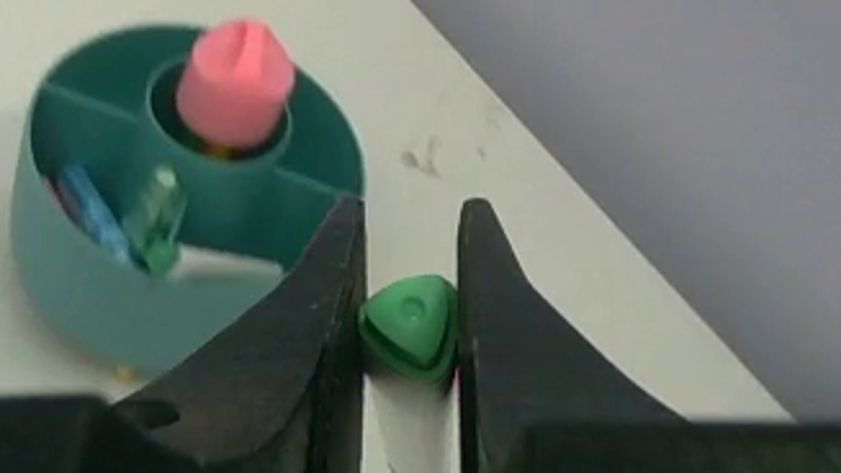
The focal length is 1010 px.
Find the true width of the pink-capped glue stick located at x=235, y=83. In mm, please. 42 millimetres.
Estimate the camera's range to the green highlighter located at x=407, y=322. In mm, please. 119 millimetres.
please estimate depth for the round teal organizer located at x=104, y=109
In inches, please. 17.1 inches.
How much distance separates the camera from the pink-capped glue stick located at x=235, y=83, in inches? 15.5 inches.
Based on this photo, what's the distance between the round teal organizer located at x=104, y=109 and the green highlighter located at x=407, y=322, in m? 0.350 metres.
